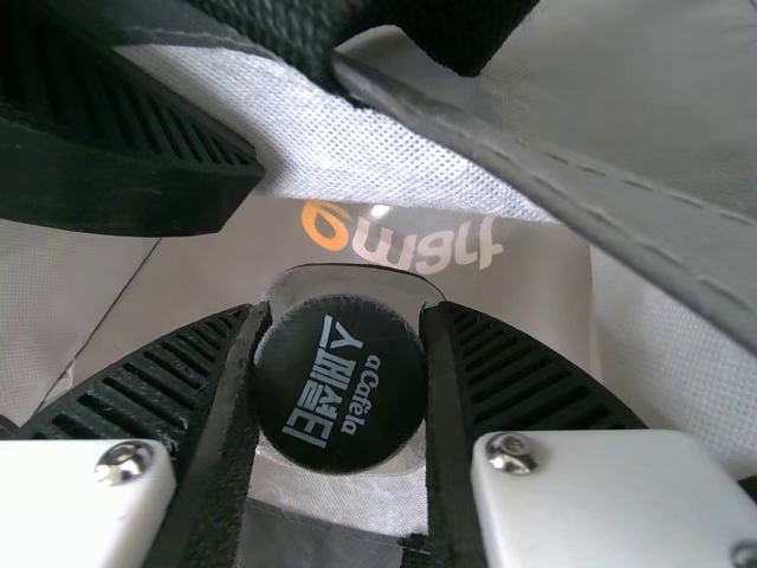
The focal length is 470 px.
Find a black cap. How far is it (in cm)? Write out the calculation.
Pixel: (340, 385)
Edges: (340, 295), (340, 472)
Apparent span = 472 − 295 = 177 px
Physical span ≈ 3.6 cm
Depth = focal length × physical span / apparent span = 470 × 3.6 / 177 = 9.6 cm
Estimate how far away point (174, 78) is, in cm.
9.6
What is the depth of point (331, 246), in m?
0.294
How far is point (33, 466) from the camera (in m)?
0.061
